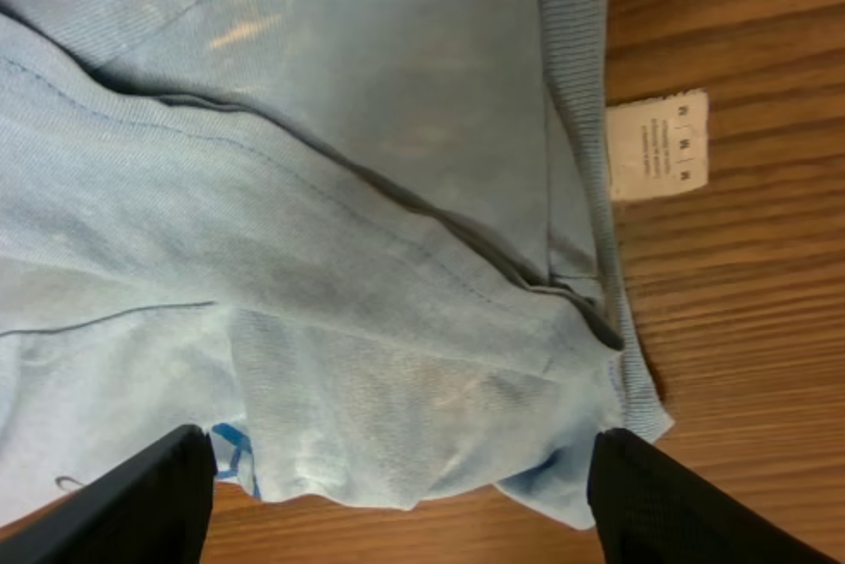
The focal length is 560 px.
Only counting the approach direction, the pale blue cloth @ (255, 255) is forward of the fingertip plane by 7.8 cm.
Taken left-right from the claw, the pale blue cloth is located 4.3 cm to the left.
